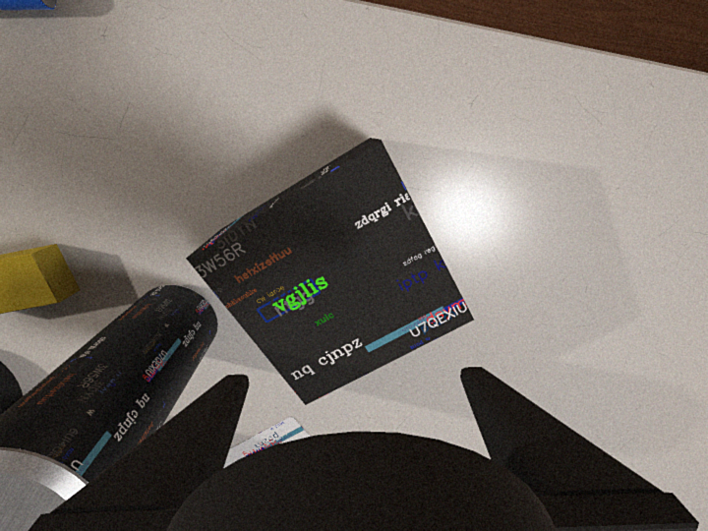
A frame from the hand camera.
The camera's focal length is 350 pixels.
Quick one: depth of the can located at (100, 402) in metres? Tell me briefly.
Its depth is about 0.135 m.
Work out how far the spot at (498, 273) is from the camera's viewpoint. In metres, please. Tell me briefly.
0.238 m from the camera.
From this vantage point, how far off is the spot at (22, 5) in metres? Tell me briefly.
0.166 m.
